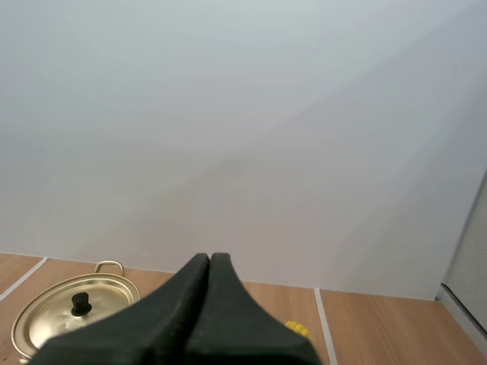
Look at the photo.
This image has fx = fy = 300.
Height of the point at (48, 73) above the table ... 40 centimeters.
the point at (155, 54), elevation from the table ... 44 centimeters.
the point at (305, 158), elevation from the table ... 29 centimeters.
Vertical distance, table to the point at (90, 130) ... 31 centimeters.
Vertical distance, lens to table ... 44 centimeters.
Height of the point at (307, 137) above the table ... 33 centimeters.
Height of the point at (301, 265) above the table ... 6 centimeters.
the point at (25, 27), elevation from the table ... 47 centimeters.
